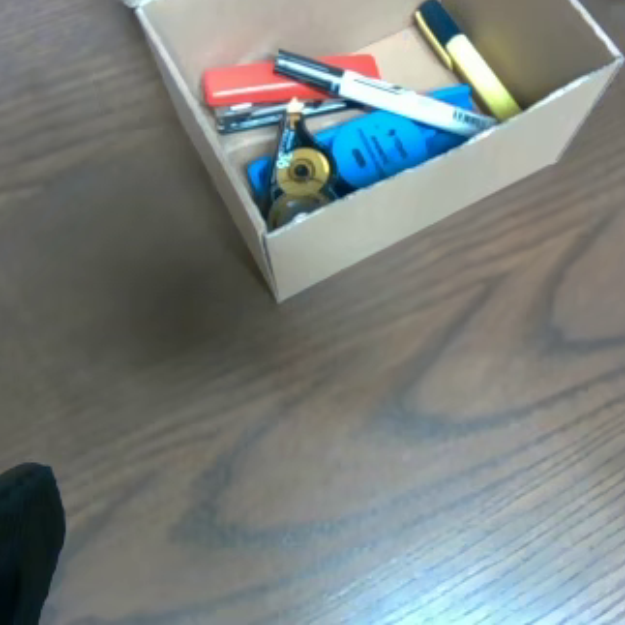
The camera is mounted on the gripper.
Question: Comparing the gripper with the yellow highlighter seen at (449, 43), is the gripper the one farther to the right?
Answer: no

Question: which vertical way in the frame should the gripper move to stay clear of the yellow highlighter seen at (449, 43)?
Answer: down

